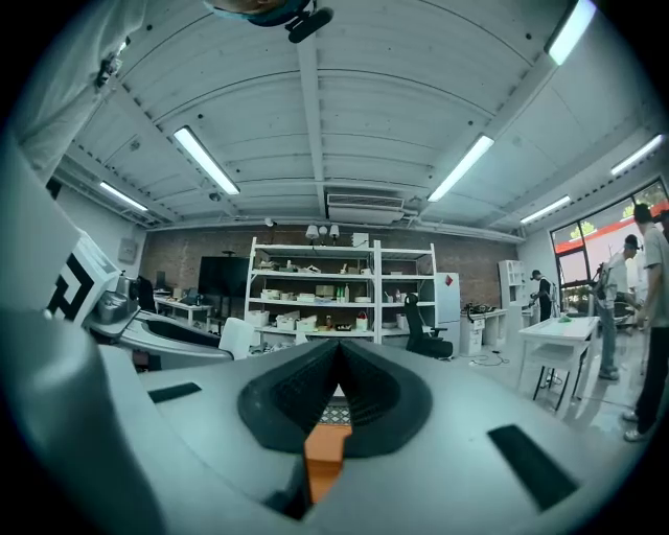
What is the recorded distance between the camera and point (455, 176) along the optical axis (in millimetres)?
1473

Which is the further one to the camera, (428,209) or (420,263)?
(420,263)

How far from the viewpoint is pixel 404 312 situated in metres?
2.731

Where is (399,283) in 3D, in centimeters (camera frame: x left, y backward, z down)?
(-119.7, -292.0, 39.0)

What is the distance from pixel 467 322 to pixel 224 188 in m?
4.657

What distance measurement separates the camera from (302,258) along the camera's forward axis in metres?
3.042

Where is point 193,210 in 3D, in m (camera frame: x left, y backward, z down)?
(3.543, -2.973, -1.307)

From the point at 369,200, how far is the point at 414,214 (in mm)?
1008

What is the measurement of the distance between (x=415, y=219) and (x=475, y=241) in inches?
75.51

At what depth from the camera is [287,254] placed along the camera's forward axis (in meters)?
2.849

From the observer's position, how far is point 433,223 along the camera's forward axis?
2.805m

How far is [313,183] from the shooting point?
85.59 inches

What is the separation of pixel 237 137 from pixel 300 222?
188.4cm

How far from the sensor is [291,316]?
2.518 metres

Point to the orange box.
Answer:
(324, 456)

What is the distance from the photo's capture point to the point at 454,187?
2.165 metres

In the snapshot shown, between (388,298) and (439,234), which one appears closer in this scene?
(388,298)

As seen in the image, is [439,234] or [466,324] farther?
[439,234]
